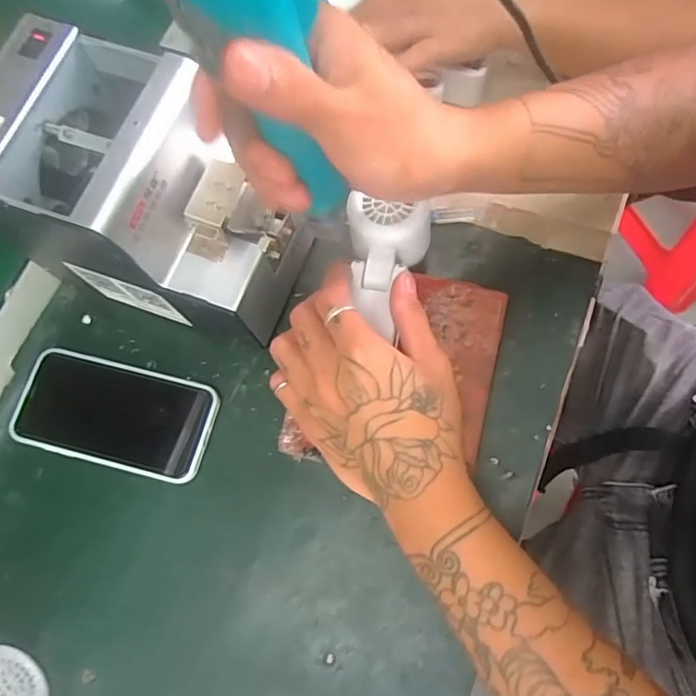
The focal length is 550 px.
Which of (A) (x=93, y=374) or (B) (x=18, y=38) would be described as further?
(A) (x=93, y=374)

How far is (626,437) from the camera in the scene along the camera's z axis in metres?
0.482

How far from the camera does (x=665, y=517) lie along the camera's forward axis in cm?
46.3

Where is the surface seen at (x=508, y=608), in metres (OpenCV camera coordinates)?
(0.085, 0.137, 0.277)

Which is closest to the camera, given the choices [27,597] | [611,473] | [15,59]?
[15,59]

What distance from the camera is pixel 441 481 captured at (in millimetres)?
301

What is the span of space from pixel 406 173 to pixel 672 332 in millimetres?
387

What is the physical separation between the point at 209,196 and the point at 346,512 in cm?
23.3

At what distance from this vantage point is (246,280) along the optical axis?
365 mm

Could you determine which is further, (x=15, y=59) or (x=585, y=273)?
(x=585, y=273)

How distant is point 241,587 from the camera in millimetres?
374

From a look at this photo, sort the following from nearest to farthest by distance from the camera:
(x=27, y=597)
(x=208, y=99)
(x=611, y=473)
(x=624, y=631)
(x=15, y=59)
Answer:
(x=208, y=99), (x=15, y=59), (x=27, y=597), (x=624, y=631), (x=611, y=473)

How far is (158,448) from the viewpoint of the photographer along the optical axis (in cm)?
41.0

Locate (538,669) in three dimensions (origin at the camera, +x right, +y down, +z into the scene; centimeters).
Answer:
(9.8, 16.6, 26.7)

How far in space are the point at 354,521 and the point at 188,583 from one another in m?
0.121

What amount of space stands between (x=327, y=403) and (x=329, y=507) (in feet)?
0.371

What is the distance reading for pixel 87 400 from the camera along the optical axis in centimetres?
42.6

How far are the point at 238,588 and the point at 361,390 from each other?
0.583 feet

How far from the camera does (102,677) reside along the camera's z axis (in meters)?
0.372

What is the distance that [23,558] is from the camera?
15.83 inches

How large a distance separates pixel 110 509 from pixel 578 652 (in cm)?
32.1

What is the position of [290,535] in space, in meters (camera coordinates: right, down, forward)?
(-0.040, 0.133, 0.386)
